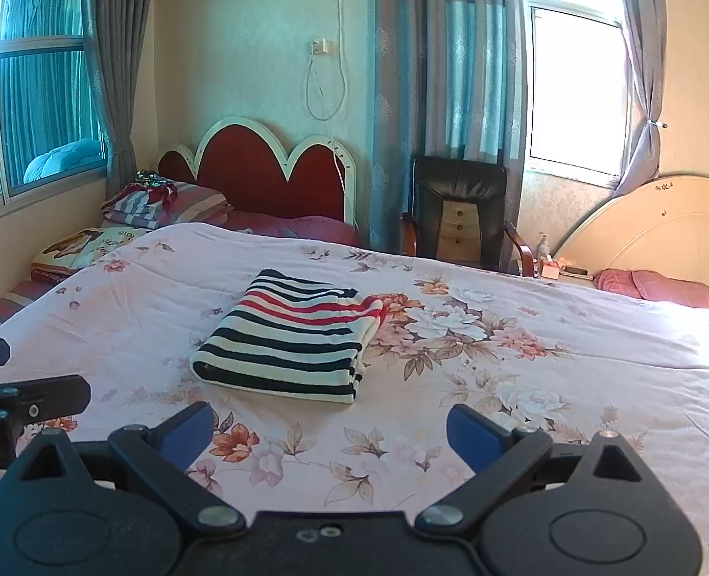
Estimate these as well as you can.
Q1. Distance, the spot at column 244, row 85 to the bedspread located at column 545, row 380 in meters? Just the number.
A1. 2.26

